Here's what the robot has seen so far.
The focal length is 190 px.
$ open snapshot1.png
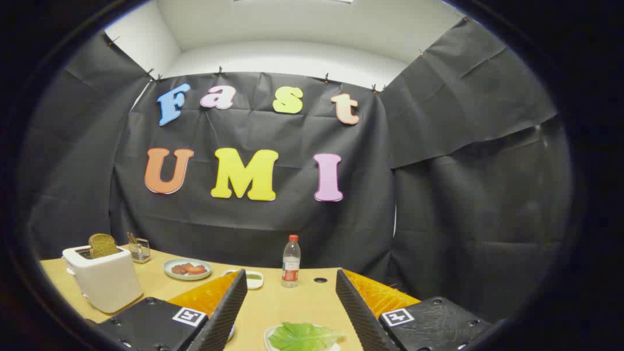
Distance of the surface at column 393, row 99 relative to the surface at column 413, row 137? About 39.6 cm.
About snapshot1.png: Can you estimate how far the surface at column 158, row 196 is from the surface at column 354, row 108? About 142.4 cm.
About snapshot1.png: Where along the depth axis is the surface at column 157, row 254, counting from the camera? About 61.2 cm.
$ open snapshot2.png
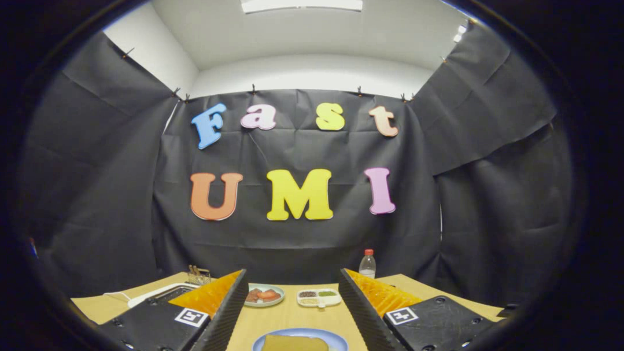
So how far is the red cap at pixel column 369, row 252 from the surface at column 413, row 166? About 79.1 cm.
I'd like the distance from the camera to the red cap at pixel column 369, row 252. About 60.4 cm.
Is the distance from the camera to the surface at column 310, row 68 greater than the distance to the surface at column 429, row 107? Yes.
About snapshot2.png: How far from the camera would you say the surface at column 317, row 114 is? About 120.9 cm.
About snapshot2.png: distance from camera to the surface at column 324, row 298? About 54.8 cm.
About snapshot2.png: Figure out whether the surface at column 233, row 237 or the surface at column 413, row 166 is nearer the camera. The surface at column 233, row 237.
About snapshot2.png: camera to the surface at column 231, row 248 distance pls About 85.1 cm.
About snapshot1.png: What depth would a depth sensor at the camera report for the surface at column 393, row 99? About 112.3 cm.
